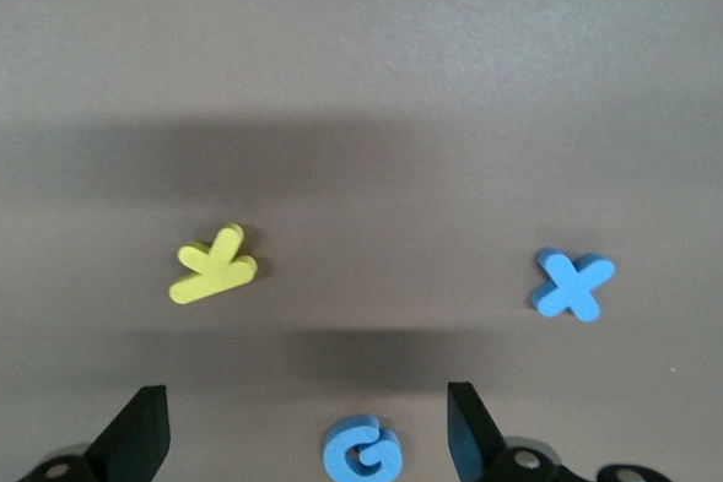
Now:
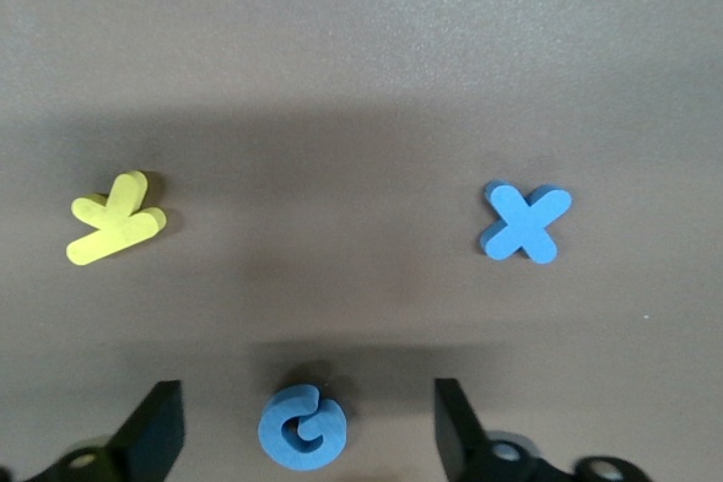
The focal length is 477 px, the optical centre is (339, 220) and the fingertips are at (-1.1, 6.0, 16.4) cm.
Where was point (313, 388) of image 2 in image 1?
[374, 419]
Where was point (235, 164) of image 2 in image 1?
[320, 220]
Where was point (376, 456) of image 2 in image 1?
[425, 481]
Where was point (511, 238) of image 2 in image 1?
[560, 298]
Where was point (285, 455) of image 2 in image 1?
[346, 478]
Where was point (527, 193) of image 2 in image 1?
[575, 259]
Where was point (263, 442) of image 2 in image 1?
[327, 465]
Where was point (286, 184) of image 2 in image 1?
[363, 236]
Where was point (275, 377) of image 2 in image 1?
[342, 406]
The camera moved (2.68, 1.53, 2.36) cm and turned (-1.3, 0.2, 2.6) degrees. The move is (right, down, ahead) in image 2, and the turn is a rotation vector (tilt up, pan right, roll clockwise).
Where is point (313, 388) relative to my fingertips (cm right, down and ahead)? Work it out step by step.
In image 1: (374, 419)
Lens distortion: small
Corrected for the turn = (374, 419) rotated by (1.3, -0.2, -2.6) degrees = (381, 405)
Shift in x = 381 - 313 = 68 px
Pixels from centre = 381 - 339 = 42 px
Depth = (focal length * move right - pixels from centre * move ahead) / shift = (477 * 2.68 - 42 * 2.36) / 68 = (1278.36 - 99.12) / 68 = 1179.24 / 68 = 17.3 cm
Right of the camera = (x - centre x) * depth / focal length = (313 - 339) * 17.3 / 477 = -0.9 cm
Down from the camera = (y - centre y) * depth / focal length = (388 - 220) * 17.3 / 477 = 6.1 cm
Offset = (right, down, depth) - fingertips = (-0.9, 6.1, 17.3) - (-1.1, 6.0, 16.4) = (0.2, 0.1, 0.9) cm
Between the fingers? maybe
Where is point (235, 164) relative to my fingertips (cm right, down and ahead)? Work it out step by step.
In image 1: (320, 220)
Lens distortion: small
Corrected for the turn = (320, 220) rotated by (1.3, -0.2, -2.6) degrees = (318, 210)
Shift in x = 318 - 235 = 83 px
Pixels from centre = 318 - 339 = -21 px
Depth = (focal length * move right - pixels from centre * move ahead) / shift = (477 * 2.68 - (-21) * 2.36) / 83 = (1278.36 - (-49.56)) / 83 = 1327.92 / 83 = 16.0 cm
Right of the camera = (x - centre x) * depth / focal length = (235 - 339) * 16.0 / 477 = -3.5 cm
Down from the camera = (y - centre y) * depth / focal length = (164 - 220) * 16.0 / 477 = -1.9 cm
Offset = (right, down, depth) - fingertips = (-3.5, -1.9, 16.0) - (-1.1, 6.0, 16.4) = (-2.4, -7.9, -0.4) cm
Between the fingers? no
